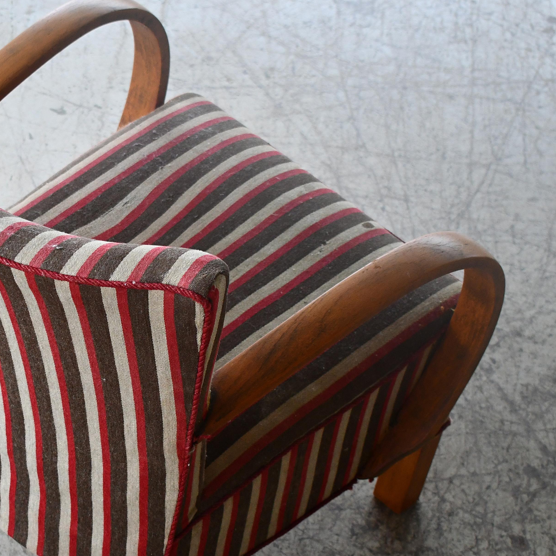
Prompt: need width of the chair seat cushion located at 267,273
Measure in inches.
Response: Just about 21.2 inches.

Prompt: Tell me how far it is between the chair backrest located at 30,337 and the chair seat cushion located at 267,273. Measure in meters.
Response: About 0.476 meters.

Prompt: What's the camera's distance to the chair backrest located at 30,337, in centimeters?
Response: 157.5 centimeters or so.

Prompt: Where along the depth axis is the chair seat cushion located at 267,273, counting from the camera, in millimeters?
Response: About 1951 millimeters.

